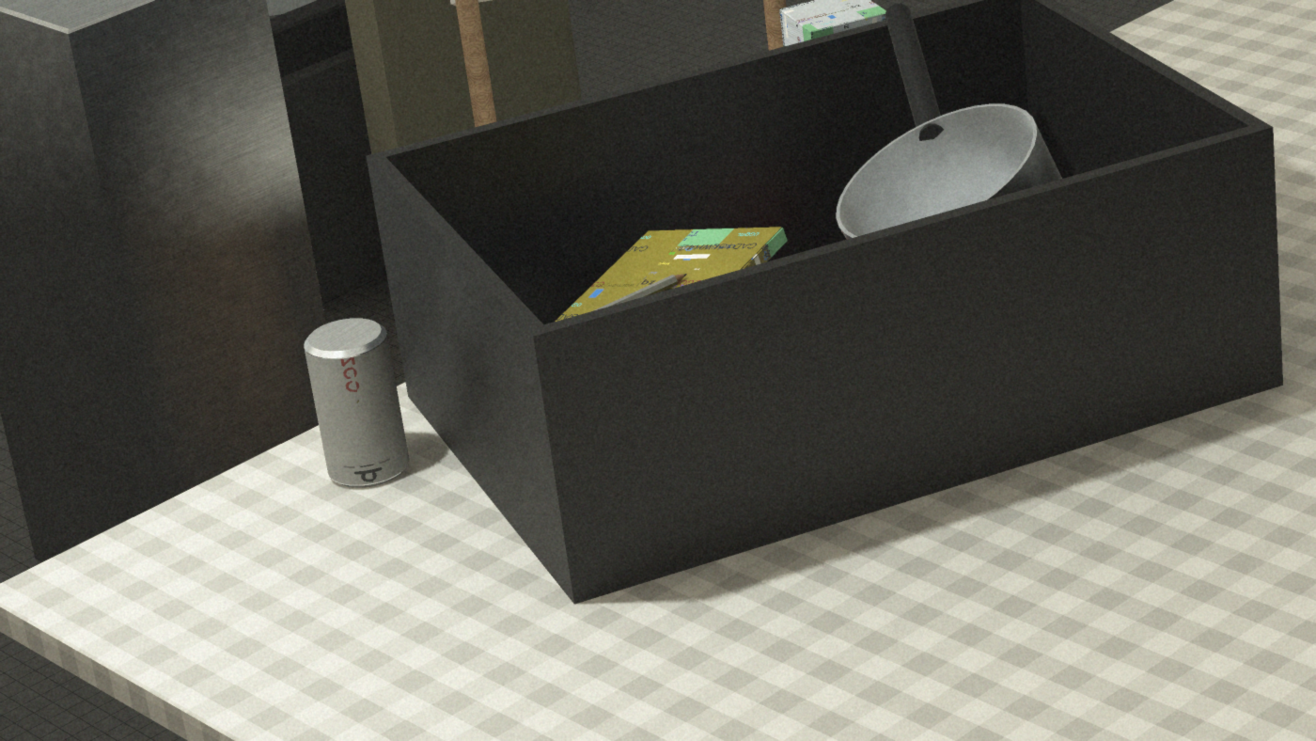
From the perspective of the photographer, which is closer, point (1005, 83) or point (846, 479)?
point (846, 479)

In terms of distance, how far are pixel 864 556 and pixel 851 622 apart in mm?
92

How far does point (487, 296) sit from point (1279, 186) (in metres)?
0.856

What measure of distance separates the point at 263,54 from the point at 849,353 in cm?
160.7

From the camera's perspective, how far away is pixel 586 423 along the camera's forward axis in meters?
2.310

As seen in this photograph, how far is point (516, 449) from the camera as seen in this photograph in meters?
2.401

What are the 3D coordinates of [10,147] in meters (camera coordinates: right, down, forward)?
(-0.769, -0.265, 3.834)

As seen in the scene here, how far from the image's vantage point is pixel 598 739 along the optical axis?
2.198 m

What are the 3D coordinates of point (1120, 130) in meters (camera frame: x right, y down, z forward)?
(0.381, -0.198, 2.652)

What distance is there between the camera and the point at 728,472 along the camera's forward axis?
7.779ft

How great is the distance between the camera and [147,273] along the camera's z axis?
3.780 m

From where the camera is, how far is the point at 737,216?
2.743 metres

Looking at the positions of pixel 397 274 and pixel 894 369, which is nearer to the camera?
pixel 894 369

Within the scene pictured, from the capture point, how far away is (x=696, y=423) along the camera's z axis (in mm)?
2344

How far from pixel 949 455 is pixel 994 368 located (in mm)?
75

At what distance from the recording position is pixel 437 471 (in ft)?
8.455

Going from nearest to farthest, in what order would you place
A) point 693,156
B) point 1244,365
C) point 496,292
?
point 496,292
point 1244,365
point 693,156
